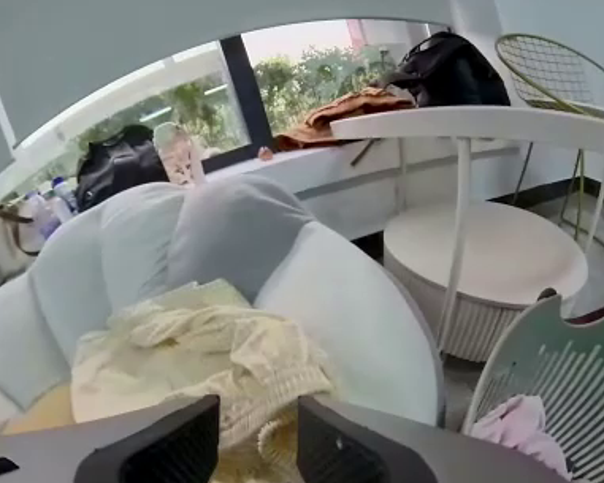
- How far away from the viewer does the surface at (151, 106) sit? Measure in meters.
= 0.80
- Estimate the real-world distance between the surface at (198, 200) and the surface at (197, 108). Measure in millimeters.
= 734
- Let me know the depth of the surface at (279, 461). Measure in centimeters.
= 9
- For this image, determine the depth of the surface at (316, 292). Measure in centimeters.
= 20
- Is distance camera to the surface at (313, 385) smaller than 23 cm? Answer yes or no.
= Yes.
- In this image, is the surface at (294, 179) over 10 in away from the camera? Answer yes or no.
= Yes.
